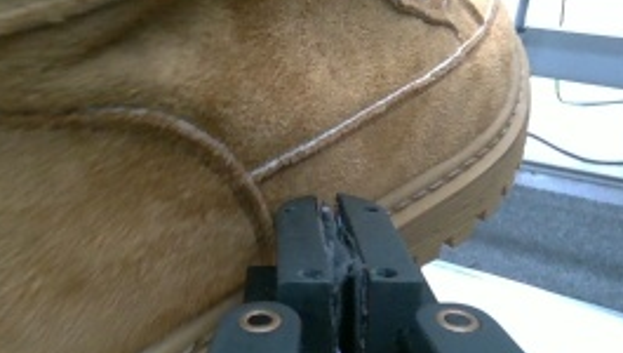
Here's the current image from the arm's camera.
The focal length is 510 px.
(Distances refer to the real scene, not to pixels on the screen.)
Euclidean distance the spot at pixel 407,196 to the spot at pixel 151,38:
82 millimetres
Euclidean distance the spot at pixel 386,314 to the spot at pixel 299,264:
15 millimetres
Euclidean distance the spot at pixel 417,349 to the spot at pixel 337,321:
16 millimetres
the spot at pixel 407,196 depth (from camera):
148 millimetres
the spot at pixel 151,38 depth:
103 millimetres
the spot at pixel 161,5 distance from lens:
103 millimetres
